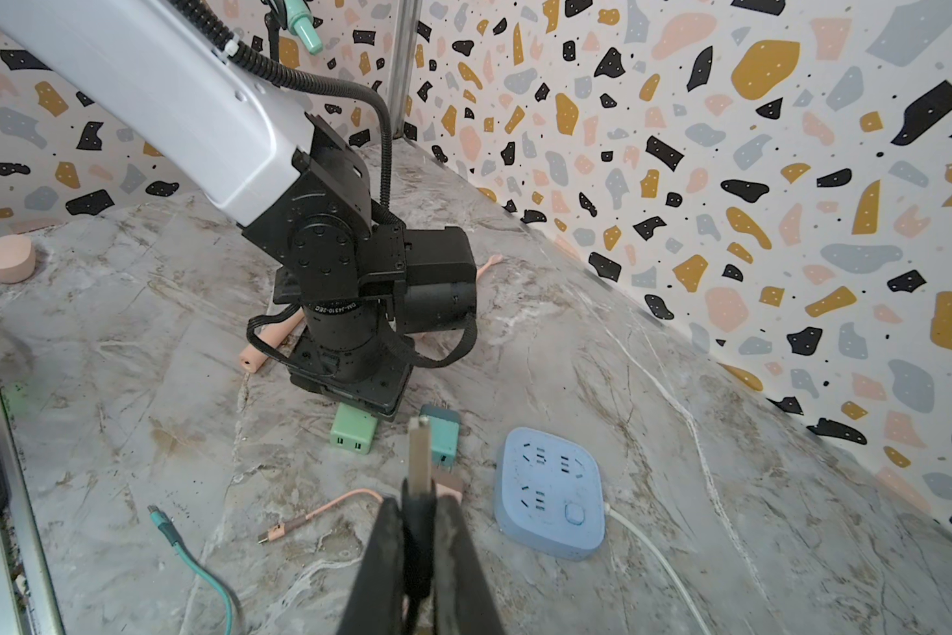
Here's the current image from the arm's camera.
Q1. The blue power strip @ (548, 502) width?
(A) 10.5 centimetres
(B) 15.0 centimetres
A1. A

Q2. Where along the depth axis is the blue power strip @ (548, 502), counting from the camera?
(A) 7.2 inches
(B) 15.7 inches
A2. B

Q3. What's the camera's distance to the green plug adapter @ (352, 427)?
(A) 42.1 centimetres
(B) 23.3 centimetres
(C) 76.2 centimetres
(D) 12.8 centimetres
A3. A

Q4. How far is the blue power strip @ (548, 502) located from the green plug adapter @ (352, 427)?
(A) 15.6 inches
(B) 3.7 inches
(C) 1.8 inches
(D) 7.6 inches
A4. D

